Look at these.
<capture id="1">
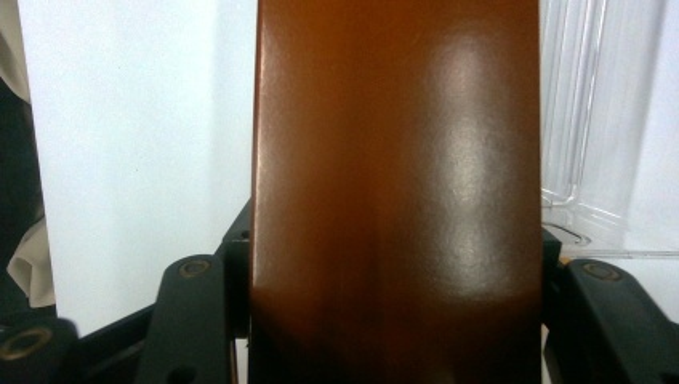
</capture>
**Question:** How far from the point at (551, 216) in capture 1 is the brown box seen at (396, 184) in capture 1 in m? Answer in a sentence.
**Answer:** In the real scene, the brown box seen at (396, 184) in capture 1 and the point at (551, 216) in capture 1 are separated by 0.178 m, point to point.

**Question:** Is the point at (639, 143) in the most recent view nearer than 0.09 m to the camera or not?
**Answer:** No

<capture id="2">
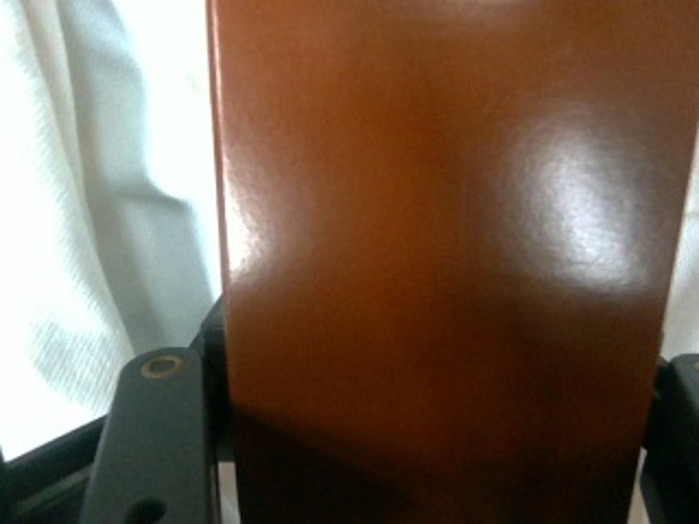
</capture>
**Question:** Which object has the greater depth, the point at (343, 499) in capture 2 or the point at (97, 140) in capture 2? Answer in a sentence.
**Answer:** For the point at (343, 499) in capture 2 versus the point at (97, 140) in capture 2, the deeper object is the point at (97, 140) in capture 2.

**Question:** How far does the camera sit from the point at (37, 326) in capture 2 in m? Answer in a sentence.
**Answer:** Along the camera's viewing axis, the point at (37, 326) in capture 2 is 0.089 m out.

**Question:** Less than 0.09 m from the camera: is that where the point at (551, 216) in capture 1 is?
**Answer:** No

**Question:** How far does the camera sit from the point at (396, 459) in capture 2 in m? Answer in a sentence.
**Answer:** The distance from the camera to the point at (396, 459) in capture 2 comes out to 0.073 m.

